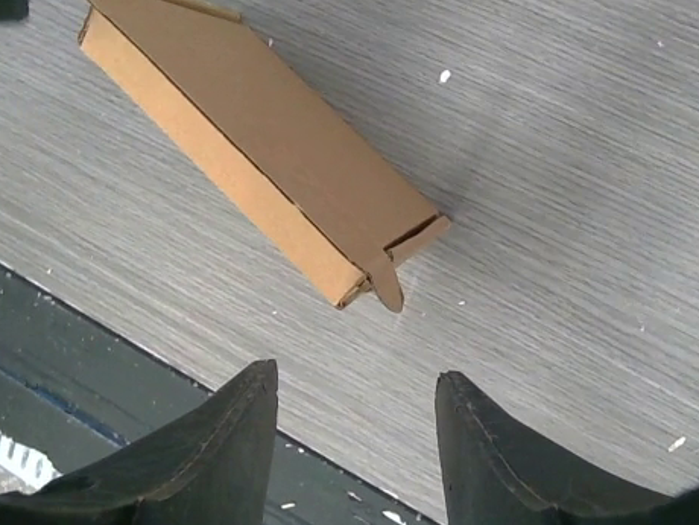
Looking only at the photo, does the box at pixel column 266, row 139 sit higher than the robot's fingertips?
Yes.
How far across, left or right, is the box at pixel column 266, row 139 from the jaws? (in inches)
Roughly 1.2 in to the left.
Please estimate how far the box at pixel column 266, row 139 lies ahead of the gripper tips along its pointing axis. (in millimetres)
I'd say 83 mm.
